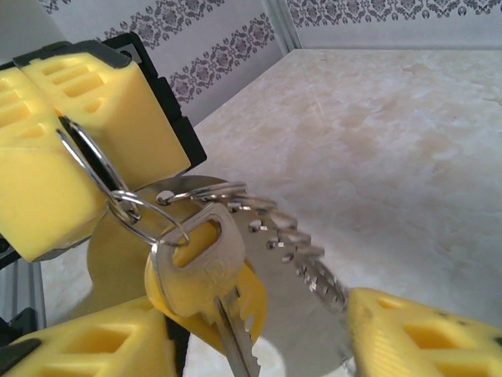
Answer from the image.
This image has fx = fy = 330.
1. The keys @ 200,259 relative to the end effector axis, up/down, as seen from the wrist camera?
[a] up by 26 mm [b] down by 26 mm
a
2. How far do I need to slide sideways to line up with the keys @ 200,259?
left by 15 mm
